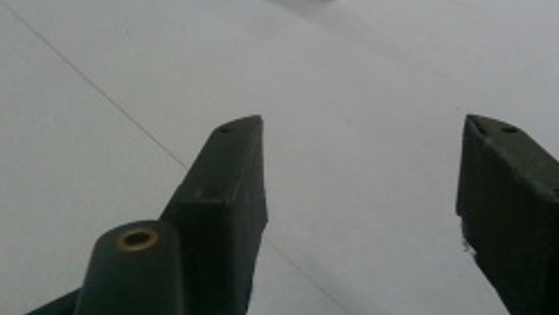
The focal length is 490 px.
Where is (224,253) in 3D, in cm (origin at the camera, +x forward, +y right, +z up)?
(7.6, -0.8, -1.4)

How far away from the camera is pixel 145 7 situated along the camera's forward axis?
273mm

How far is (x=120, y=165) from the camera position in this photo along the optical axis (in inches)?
7.98

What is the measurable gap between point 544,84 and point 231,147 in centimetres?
17.2

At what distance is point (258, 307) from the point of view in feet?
0.521

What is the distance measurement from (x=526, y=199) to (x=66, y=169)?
0.591 ft

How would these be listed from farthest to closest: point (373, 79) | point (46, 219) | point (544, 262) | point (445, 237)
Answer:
point (373, 79) → point (46, 219) → point (445, 237) → point (544, 262)

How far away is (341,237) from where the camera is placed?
170 mm

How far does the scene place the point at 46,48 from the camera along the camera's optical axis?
0.849ft

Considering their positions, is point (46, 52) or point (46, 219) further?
point (46, 52)

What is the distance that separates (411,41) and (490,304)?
0.431ft

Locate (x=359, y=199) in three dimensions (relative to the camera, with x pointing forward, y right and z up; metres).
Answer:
(0.180, 0.030, -0.015)

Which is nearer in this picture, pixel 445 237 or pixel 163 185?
pixel 445 237

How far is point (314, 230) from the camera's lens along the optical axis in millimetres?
173

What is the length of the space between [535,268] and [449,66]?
16.1 cm

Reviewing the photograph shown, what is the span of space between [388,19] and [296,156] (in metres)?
0.099

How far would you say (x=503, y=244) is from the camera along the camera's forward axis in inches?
3.23

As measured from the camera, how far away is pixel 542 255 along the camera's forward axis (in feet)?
0.233

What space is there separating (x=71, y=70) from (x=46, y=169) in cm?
6.2

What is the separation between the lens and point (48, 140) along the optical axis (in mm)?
216

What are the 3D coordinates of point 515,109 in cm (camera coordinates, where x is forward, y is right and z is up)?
(19.8, 9.9, 2.0)

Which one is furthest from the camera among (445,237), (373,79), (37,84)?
(37,84)
